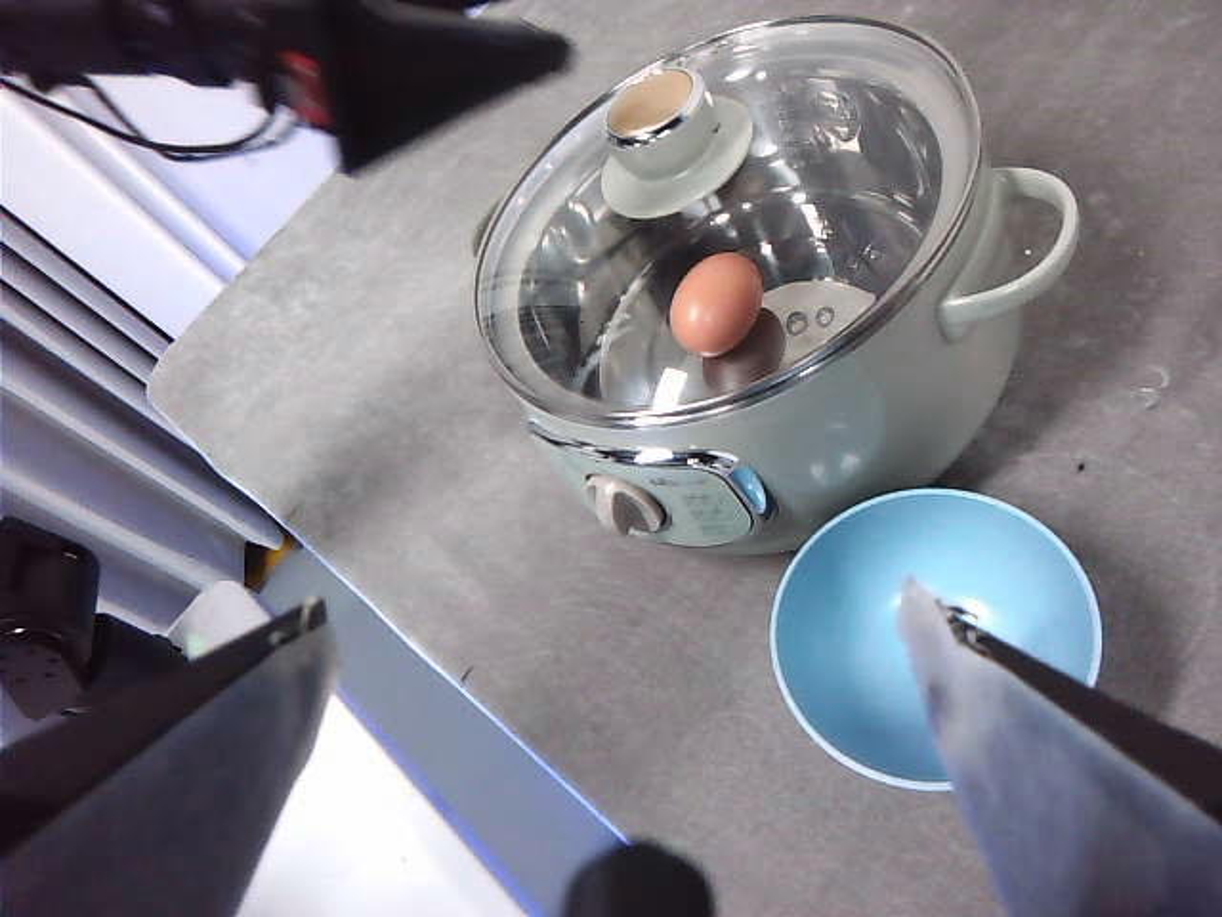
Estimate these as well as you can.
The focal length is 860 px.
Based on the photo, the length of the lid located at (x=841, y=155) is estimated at 23.4 cm.
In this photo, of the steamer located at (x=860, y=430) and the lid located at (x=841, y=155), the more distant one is the lid.
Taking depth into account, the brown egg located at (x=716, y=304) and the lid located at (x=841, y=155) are 9.4 cm apart.
